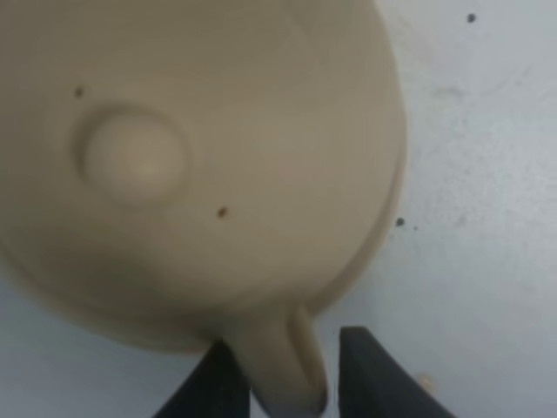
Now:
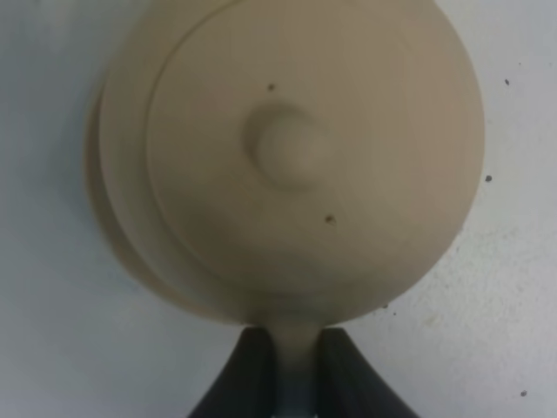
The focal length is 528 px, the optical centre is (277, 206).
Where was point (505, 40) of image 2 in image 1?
out of view
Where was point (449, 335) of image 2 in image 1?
[492, 229]
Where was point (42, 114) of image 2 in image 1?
out of view
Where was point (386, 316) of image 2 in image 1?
[407, 234]
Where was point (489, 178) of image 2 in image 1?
[472, 17]
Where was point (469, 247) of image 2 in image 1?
[478, 113]
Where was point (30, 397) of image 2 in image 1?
out of view
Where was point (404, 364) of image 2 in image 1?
[449, 282]
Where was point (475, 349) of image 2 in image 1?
[530, 235]
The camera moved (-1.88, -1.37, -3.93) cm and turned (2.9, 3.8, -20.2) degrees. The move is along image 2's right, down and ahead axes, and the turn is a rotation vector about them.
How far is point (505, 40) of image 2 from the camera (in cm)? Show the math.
In image 1: out of view, so can't triangulate
Depth by eye ≈ 17.3 cm
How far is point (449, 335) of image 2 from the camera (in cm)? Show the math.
In image 1: (492, 229)
Lens distortion: small
Without the rotation = (492, 229) rotated by (-2.9, -3.8, 20.2) degrees = (429, 320)
Disparity in x = 429 - 449 = -20 px
Pixels from centre = 429 - 277 = 152 px
Depth = (focal length · move right - pixels from centre · move ahead) / disparity = (528 · (-1.88) - 152 · (-3.93)) / (-20) = (-992.64 - (-597.36)) / (-20) = -395.28 / (-20) = 19.8 cm
